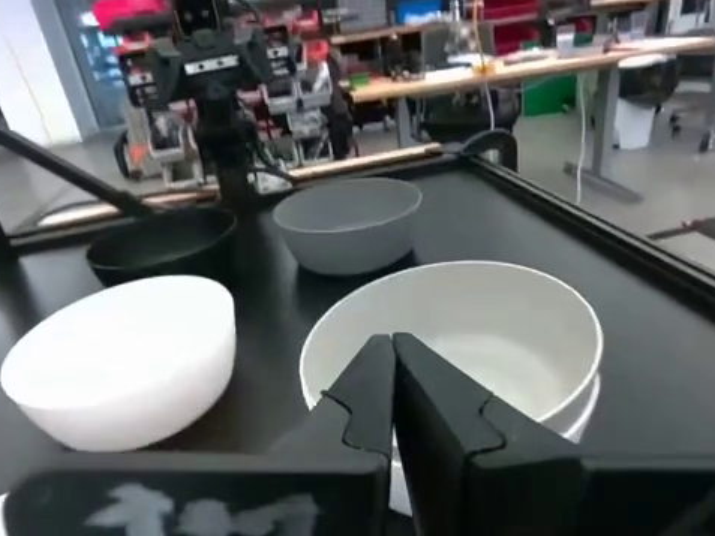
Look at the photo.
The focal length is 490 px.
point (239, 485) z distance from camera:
3.4 cm.
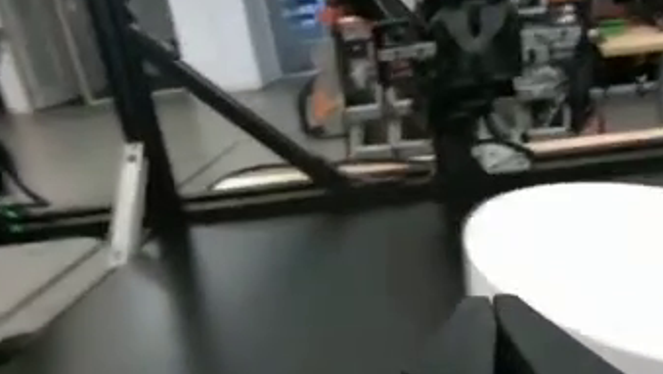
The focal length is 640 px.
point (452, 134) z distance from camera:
69.3 cm.
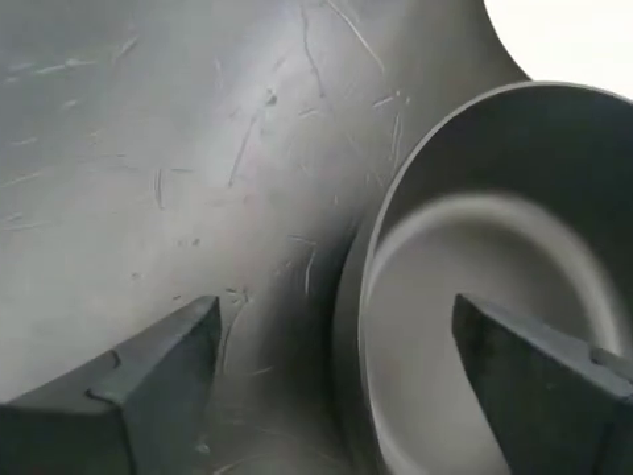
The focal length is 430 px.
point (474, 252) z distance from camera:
16.0 cm.
